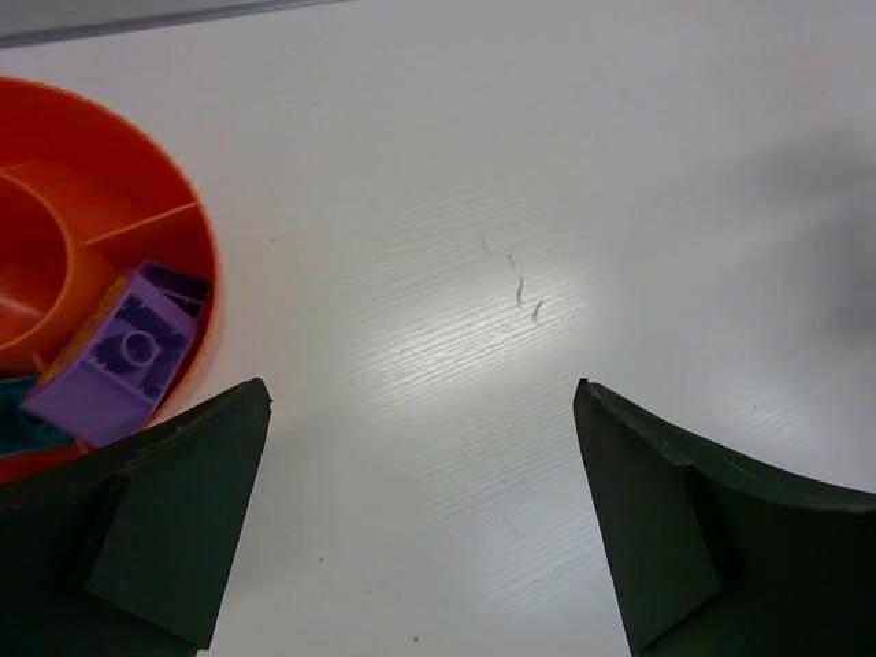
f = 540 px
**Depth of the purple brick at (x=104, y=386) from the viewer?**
The purple brick at (x=104, y=386) sits about 18 cm away.

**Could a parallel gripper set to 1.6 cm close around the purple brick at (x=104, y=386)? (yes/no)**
No

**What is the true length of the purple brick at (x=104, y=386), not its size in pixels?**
It's 5 cm long.

